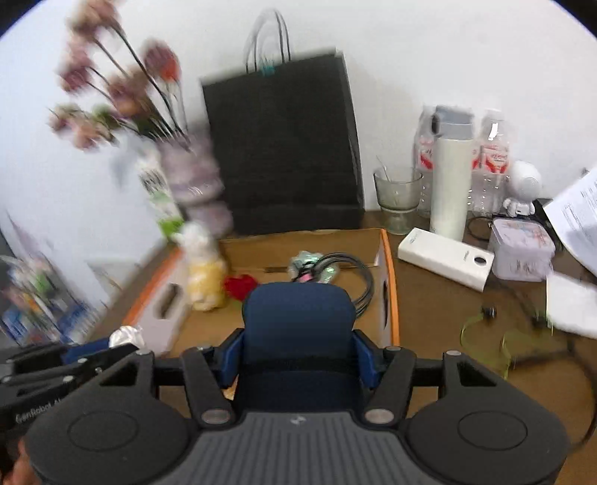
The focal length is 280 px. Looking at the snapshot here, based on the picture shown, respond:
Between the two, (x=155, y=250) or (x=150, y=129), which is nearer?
(x=150, y=129)

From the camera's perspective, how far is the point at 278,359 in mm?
118

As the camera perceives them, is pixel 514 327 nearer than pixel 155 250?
Yes

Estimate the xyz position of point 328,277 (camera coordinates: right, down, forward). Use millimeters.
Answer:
(38, 12, 366)

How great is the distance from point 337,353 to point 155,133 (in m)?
0.54

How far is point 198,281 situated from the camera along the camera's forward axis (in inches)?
14.97

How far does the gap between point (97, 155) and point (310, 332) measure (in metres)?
0.92

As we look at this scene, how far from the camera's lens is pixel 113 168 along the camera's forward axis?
0.67 metres

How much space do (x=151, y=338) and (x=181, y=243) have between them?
14.4 centimetres

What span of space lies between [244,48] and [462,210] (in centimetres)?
49.2

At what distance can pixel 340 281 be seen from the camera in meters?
0.41

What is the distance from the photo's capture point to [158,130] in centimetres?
43.5

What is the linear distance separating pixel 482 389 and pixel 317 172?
430 mm

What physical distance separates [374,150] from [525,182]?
0.31m

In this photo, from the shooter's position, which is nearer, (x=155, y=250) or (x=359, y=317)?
(x=359, y=317)

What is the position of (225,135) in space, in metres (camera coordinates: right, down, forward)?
(-0.132, -0.234, 0.439)

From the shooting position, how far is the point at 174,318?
15.05 inches

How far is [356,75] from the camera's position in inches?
16.02

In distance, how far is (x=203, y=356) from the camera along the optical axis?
0.09 m

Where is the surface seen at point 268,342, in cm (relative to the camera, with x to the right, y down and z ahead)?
(-1.4, 3.4, 12.3)

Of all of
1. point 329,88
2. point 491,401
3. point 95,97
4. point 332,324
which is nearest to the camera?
point 491,401

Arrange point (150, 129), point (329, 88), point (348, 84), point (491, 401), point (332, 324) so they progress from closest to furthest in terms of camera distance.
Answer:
point (491, 401), point (332, 324), point (329, 88), point (348, 84), point (150, 129)

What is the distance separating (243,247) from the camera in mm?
433
